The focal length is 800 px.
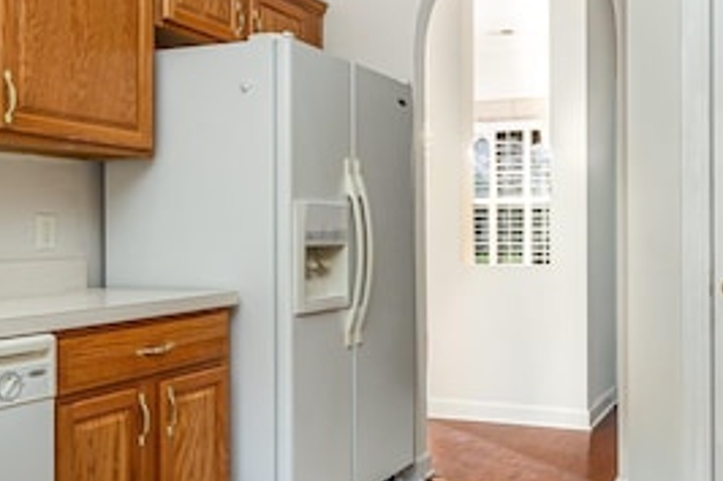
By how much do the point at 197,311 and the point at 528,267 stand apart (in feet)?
8.38

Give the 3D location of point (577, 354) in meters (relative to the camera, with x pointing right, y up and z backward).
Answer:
(1.27, -0.66, -4.51)

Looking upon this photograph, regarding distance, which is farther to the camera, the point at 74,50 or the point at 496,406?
the point at 496,406

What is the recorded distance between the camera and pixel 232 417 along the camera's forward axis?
2.78 metres

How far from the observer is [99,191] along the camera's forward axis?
3.04 m

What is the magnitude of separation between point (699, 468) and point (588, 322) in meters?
2.16

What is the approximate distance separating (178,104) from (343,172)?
0.60 metres

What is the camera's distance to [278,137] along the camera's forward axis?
268 centimetres

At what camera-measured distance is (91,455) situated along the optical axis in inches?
89.4

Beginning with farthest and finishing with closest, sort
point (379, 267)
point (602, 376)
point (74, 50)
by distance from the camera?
1. point (602, 376)
2. point (379, 267)
3. point (74, 50)

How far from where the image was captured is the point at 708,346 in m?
2.32

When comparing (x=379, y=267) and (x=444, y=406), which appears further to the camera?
(x=444, y=406)

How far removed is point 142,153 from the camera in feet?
9.25

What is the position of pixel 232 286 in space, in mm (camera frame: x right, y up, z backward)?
(-408, -152, -2779)

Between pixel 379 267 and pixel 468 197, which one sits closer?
pixel 379 267

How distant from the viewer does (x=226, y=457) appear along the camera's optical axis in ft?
9.01

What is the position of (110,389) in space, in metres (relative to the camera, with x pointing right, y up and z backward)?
(-0.66, -0.40, -2.33)

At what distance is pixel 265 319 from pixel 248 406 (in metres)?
0.30

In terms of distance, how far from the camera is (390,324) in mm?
3286

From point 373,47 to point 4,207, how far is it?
1.63 meters

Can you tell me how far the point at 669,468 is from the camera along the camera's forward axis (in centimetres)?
241

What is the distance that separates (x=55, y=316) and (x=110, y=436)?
39 centimetres

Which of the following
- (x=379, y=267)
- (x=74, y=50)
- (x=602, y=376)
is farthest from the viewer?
(x=602, y=376)
